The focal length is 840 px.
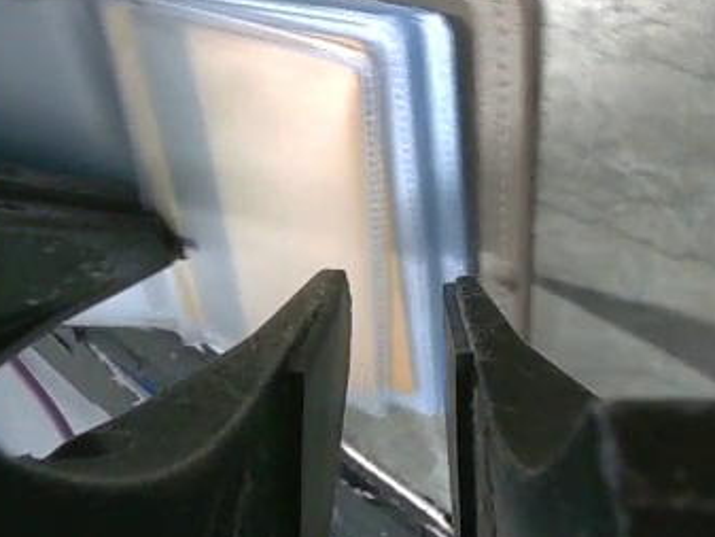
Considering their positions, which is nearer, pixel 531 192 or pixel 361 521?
pixel 531 192

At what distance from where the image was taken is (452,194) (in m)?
0.144

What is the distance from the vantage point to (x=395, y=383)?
0.599 ft

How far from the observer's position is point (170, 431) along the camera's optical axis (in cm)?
8.2

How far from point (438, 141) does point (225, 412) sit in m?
0.067

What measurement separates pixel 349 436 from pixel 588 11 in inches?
6.30

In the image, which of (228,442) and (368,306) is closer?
(228,442)

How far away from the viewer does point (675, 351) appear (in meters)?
0.136

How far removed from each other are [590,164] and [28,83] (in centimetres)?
11.0

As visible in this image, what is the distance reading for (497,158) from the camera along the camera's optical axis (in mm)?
138

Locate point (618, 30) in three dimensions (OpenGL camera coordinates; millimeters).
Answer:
(37, 33, -112)

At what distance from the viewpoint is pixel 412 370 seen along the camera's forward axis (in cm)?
17.8

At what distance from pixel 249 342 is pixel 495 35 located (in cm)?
5.9

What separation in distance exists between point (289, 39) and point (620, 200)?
61 millimetres

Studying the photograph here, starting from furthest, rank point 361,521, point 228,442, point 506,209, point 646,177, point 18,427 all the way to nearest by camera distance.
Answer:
point 18,427 → point 361,521 → point 506,209 → point 646,177 → point 228,442

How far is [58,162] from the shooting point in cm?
18.1

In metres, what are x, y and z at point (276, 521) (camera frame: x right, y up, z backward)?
(-0.007, -0.024, -0.083)

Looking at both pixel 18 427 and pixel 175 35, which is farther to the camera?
pixel 18 427

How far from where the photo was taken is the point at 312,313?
4.83 inches

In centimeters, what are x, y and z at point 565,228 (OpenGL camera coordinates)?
(3.6, 0.7, -14.0)

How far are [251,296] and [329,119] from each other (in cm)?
6.1

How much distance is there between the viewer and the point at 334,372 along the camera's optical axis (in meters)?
0.129

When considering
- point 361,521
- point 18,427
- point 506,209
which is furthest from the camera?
point 18,427
